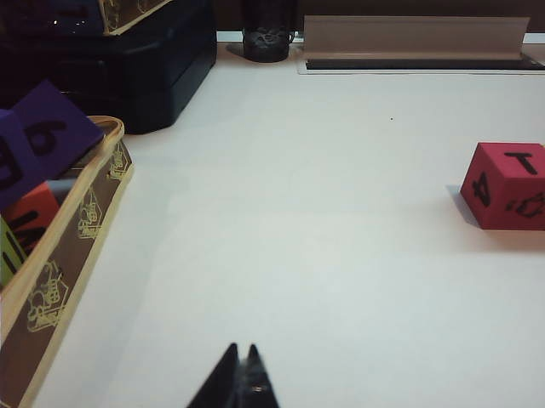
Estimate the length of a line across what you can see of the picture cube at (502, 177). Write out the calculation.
Actual size ≈ 6.9 cm
Edge pixels: (502, 143), (502, 229)
Apparent size = 229 − 143 = 86 px
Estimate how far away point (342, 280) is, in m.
0.263
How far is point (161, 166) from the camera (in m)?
0.376
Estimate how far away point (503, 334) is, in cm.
23.1
